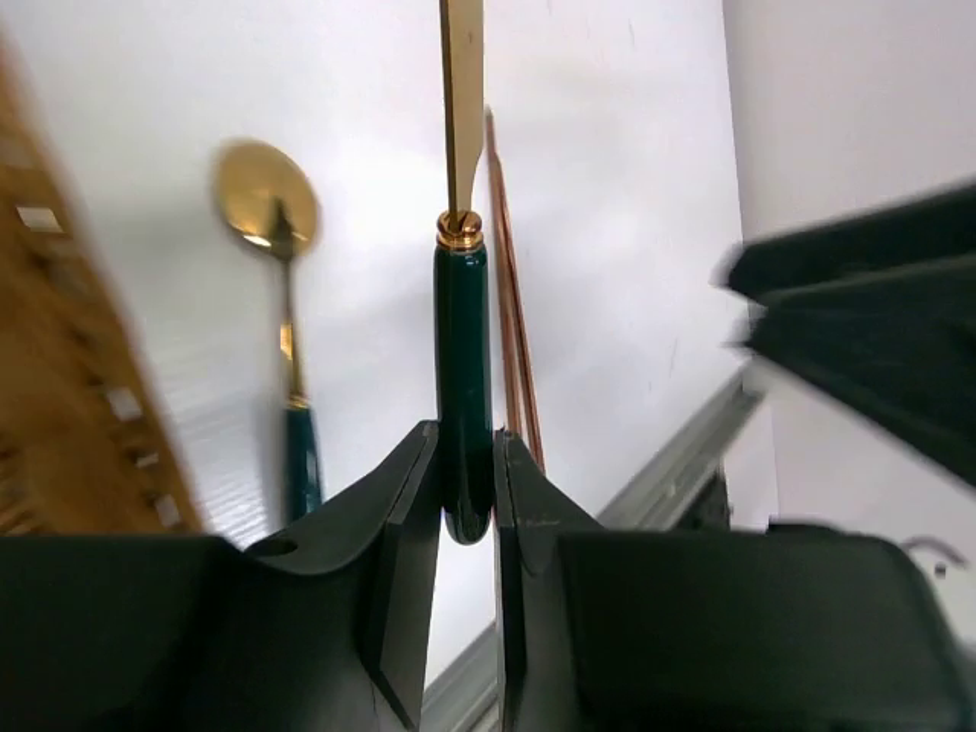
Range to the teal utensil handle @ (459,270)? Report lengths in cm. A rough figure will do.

Around 10 cm.

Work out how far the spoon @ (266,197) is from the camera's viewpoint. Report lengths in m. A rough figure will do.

Close to 0.23 m.

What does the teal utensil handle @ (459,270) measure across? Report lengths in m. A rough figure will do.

Somewhere near 0.01 m.

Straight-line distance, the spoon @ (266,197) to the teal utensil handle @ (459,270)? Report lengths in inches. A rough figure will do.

About 6 in.

